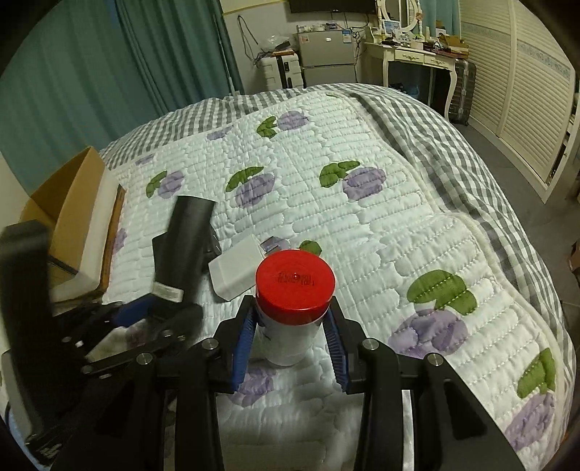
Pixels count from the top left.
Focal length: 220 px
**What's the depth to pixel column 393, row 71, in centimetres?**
about 136.8cm

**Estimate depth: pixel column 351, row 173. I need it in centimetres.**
about 21.6cm

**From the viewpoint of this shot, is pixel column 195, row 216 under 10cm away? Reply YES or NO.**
NO

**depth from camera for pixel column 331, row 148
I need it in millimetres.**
about 241mm

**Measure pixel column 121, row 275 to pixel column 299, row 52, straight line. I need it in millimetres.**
about 1713mm

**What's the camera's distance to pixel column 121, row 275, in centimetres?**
about 22.0cm

